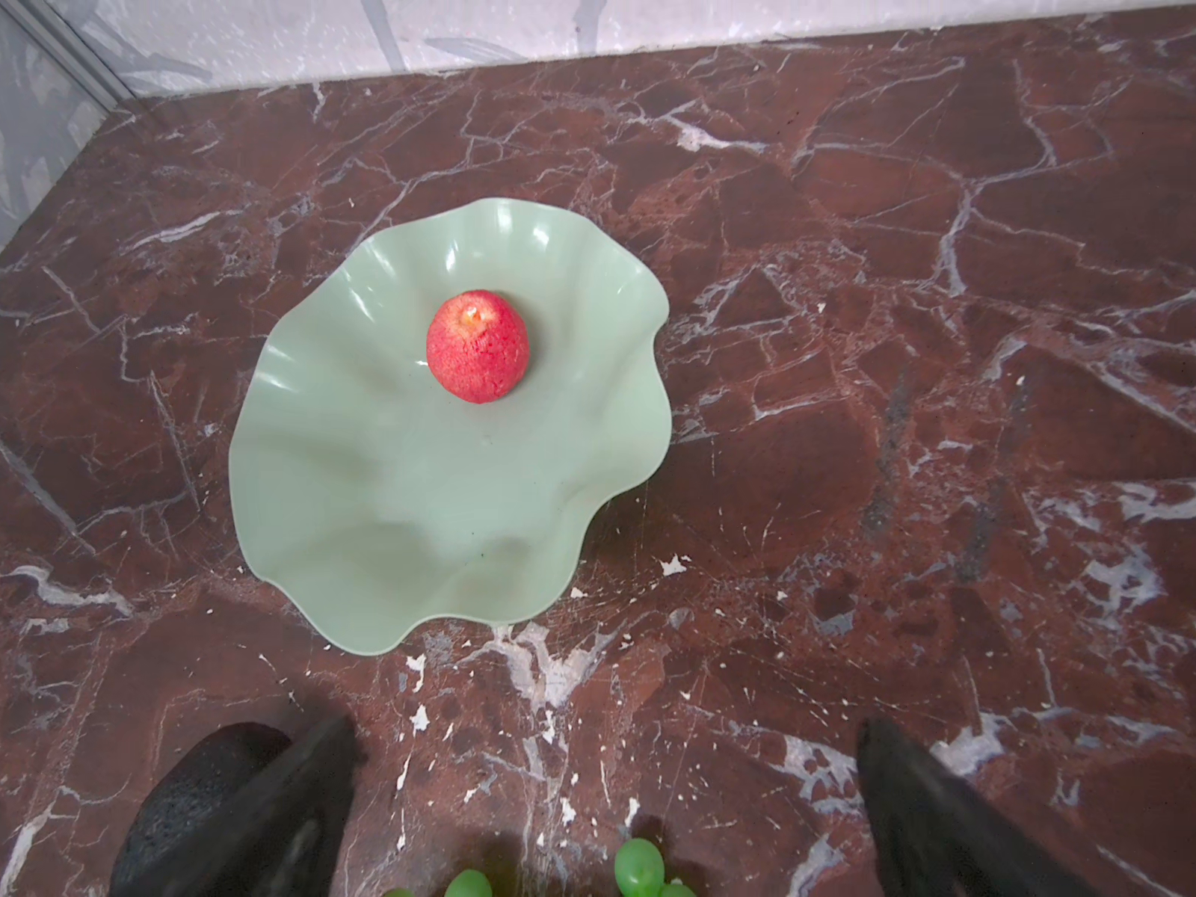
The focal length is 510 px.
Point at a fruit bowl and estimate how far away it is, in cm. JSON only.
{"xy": [415, 506], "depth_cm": 29.1}
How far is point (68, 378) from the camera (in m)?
0.406
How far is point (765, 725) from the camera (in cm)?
21.9
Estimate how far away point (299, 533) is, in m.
0.250
